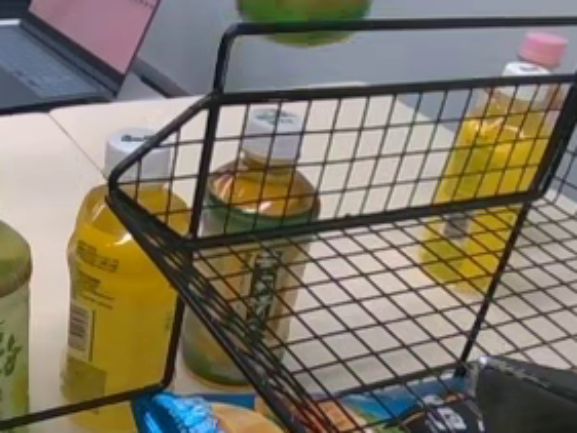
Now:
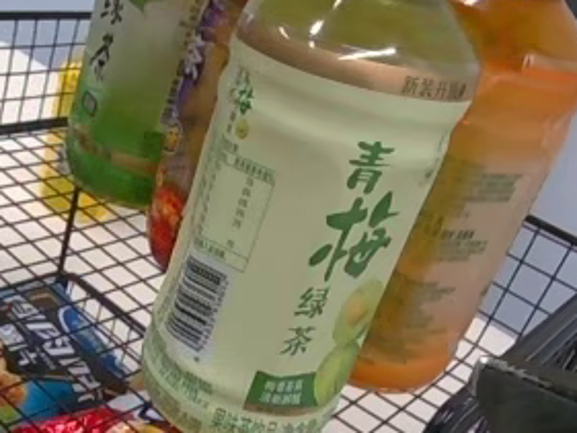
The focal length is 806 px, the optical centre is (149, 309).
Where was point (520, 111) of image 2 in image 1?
out of view
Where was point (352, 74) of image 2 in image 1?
out of view
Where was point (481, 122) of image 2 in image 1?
out of view
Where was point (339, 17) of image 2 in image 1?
out of view
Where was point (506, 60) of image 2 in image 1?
out of view
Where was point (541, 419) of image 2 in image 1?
on the gripper
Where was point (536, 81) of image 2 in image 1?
out of view
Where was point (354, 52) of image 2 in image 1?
out of view
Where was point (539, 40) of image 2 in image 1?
out of view
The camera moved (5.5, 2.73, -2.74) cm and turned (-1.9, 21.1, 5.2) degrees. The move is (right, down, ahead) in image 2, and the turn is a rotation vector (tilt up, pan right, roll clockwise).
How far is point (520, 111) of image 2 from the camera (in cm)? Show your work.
Same point in image 1: out of view, so can't triangulate
Estimated depth ≈ 20.5 cm
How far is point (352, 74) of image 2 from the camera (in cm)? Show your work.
Same point in image 1: out of view, so can't triangulate
Estimated depth ≈ 17.2 cm
